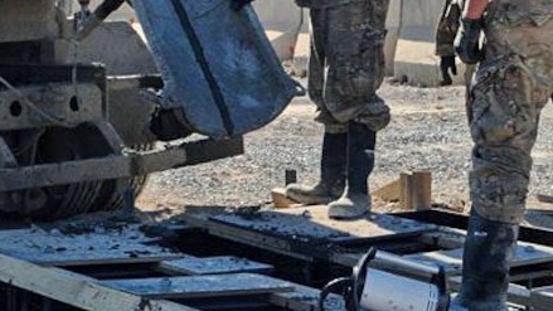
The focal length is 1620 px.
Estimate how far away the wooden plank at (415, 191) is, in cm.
782.4
